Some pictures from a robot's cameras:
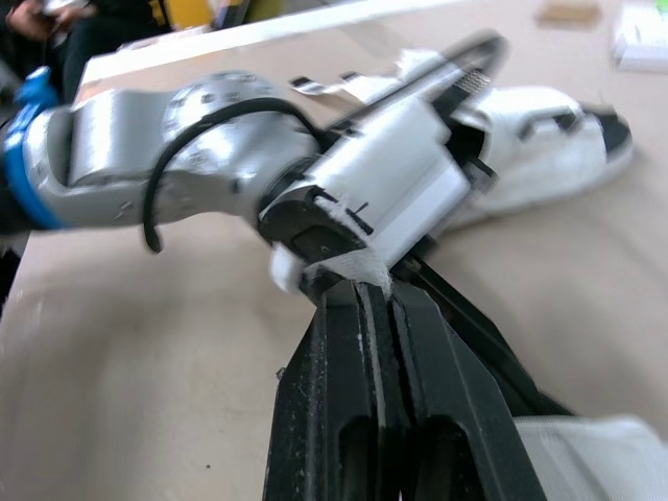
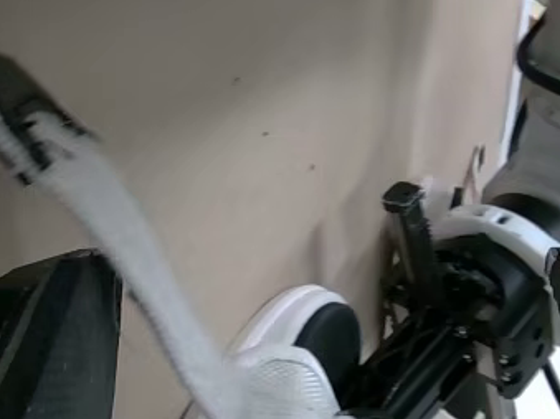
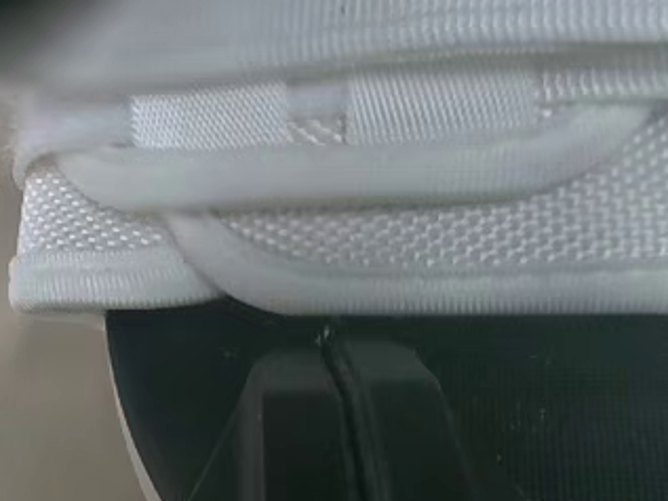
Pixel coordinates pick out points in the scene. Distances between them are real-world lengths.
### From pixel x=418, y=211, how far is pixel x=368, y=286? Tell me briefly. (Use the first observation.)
The Euclidean distance from pixel x=418, y=211 to pixel x=368, y=286 measures 0.050 m.

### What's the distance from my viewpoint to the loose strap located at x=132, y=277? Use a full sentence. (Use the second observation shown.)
The distance from the camera to the loose strap located at x=132, y=277 is 0.089 m.

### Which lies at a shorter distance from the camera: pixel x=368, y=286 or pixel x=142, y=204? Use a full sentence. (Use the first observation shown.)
Of pixel x=368, y=286 and pixel x=142, y=204, nearest the camera position is pixel x=368, y=286.

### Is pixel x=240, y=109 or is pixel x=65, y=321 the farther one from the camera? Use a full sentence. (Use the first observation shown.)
Depth comparison of pixel x=240, y=109 and pixel x=65, y=321: the farther is pixel x=65, y=321.

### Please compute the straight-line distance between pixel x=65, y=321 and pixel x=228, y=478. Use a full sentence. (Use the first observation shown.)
The vector from pixel x=65, y=321 to pixel x=228, y=478 has a length of 0.135 m.

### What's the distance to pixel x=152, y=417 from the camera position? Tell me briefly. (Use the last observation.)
Pixel x=152, y=417 appears at a camera distance of 0.112 m.

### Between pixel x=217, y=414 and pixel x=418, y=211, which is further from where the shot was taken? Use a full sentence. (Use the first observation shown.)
Of the pair pixel x=418, y=211 and pixel x=217, y=414, the one farther out is pixel x=217, y=414.

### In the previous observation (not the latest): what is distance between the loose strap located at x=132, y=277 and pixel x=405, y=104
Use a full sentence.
As the crow flies, the loose strap located at x=132, y=277 to pixel x=405, y=104 is 0.230 m.

